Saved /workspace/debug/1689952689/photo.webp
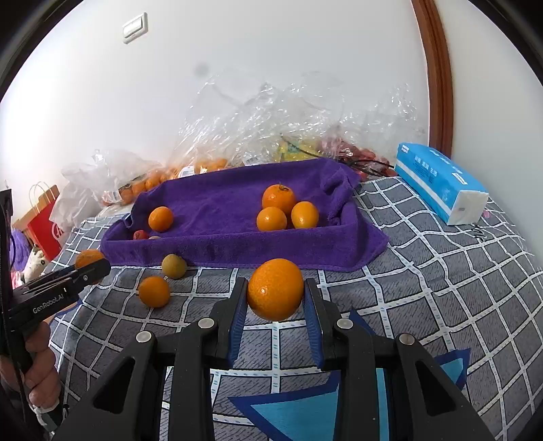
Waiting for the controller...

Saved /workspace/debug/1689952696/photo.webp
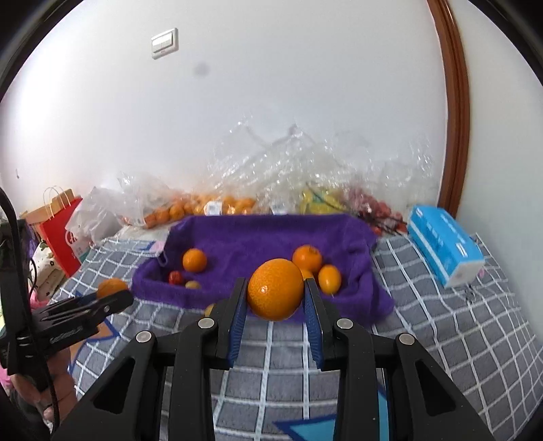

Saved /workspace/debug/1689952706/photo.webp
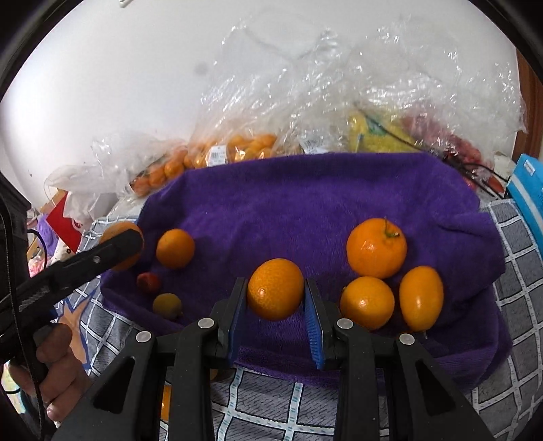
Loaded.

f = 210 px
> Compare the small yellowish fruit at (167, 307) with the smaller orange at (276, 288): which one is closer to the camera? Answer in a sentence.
That would be the smaller orange.
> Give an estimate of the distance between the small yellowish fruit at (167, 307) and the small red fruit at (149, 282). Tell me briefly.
Best guess: 4.2 centimetres.
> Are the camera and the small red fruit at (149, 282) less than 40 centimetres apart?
yes
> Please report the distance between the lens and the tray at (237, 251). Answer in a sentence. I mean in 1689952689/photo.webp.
The depth is 20.2 centimetres.
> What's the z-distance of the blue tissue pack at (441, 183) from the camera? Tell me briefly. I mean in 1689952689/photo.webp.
About 20.1 centimetres.
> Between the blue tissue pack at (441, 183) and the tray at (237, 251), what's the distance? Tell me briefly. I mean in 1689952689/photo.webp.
About 26.3 centimetres apart.
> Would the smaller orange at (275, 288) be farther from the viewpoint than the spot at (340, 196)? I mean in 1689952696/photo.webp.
no
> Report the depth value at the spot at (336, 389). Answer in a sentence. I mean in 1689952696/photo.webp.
The depth is 15.9 centimetres.
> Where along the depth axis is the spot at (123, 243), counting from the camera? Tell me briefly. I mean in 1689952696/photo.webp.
Around 41.3 centimetres.
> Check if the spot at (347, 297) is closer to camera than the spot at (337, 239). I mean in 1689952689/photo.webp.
yes
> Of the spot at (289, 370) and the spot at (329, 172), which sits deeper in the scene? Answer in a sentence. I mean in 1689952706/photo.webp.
It's the spot at (329, 172).
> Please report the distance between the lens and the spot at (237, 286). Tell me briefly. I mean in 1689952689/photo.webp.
Approximately 10.7 centimetres.
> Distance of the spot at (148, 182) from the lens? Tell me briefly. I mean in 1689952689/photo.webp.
Estimated at 44.8 centimetres.
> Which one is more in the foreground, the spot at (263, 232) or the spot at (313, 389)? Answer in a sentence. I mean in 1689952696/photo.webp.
The spot at (313, 389) is the nearer one.
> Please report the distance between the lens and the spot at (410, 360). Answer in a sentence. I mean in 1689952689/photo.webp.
It's roughly 5.2 centimetres from the lens.
